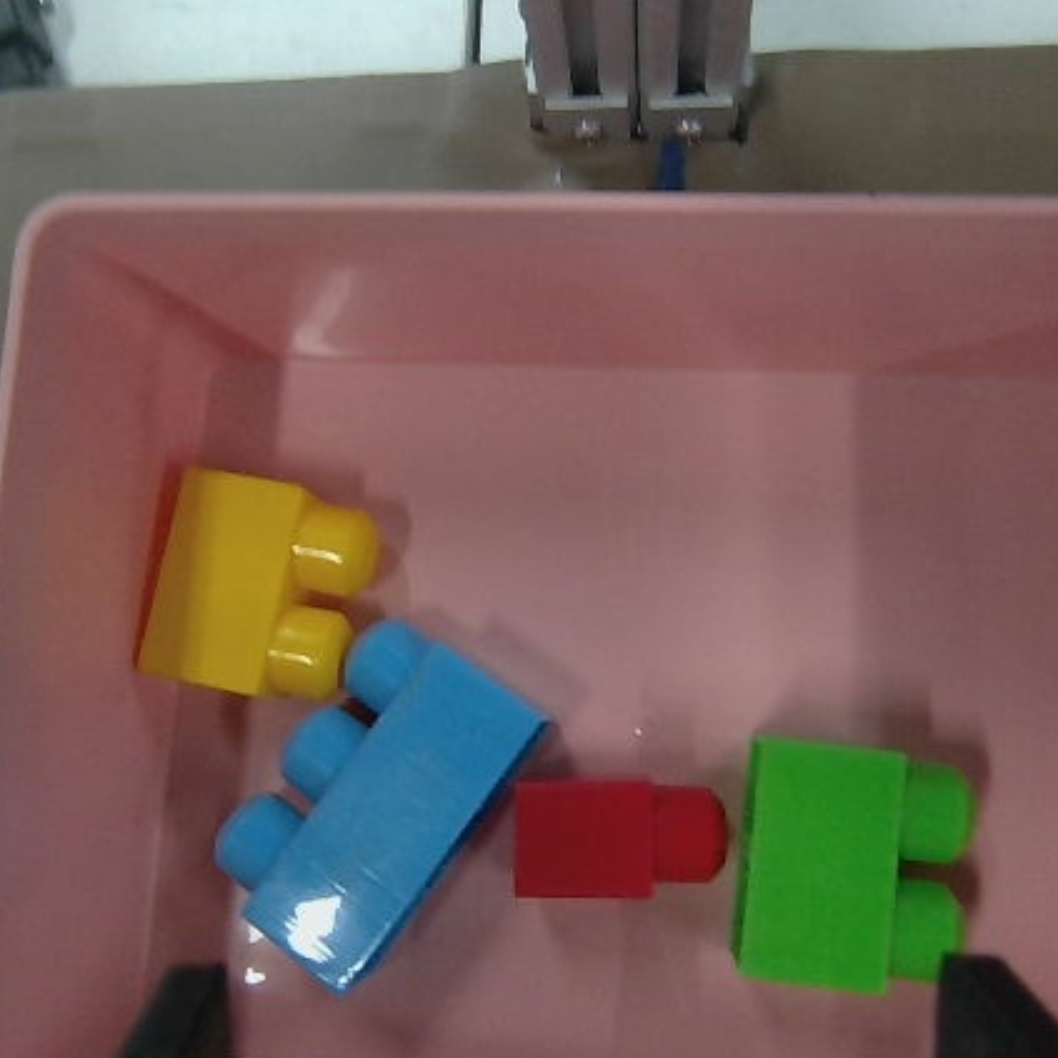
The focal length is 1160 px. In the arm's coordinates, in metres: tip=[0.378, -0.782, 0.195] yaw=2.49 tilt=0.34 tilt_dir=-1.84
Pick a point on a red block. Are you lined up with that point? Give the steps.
Red block: at (589, 836)
Going straight down, the gripper lands at: (615, 895)
Gap right in the picture ≈ -0.007 m
Gap up in the picture ≈ 0.015 m
Picture right, in the arm's axes = (cos(yaw), sin(yaw)) = (cos(2.49), sin(2.49)) = (-0.795, 0.606)
Picture up, in the arm's axes = (-sin(yaw), cos(yaw)) = (-0.606, -0.795)
Move = gap right × picture right + gap up × picture up = -0.007 × (-0.795, 0.606) + 0.015 × (-0.606, -0.795) = (-0.004, -0.016) m
Target = tip + move = (0.378, -0.782) + (-0.004, -0.016) = (0.374, -0.798) m
Length of the move = √((-0.004)² + (-0.016)²) = 0.016 m
Lined up (within 0.02 m)? 0.016 < 0.02, so yes
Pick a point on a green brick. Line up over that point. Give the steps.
Green brick: at (831, 824)
Going straight down, the gripper lands at: (615, 895)
Gap right in the picture ≈ 0.058 m
Gap up in the picture ≈ 0.018 m
Picture right, in the arm's axes = (cos(yaw), sin(yaw)) = (cos(2.49), sin(2.49)) = (-0.795, 0.606)
Picture up, in the arm's axes = (-sin(yaw), cos(yaw)) = (-0.606, -0.795)
Move = gap right × picture right + gap up × picture up = 0.058 × (-0.795, 0.606) + 0.018 × (-0.606, -0.795) = (-0.057, 0.021) m
Target = tip + move = (0.378, -0.782) + (-0.057, 0.021) = (0.321, -0.761) m
Length of the move = √((-0.057)² + 0.021²) = 0.061 m
Lined up before moving (within 0.02 m)? 0.061 ≥ 0.02, so no
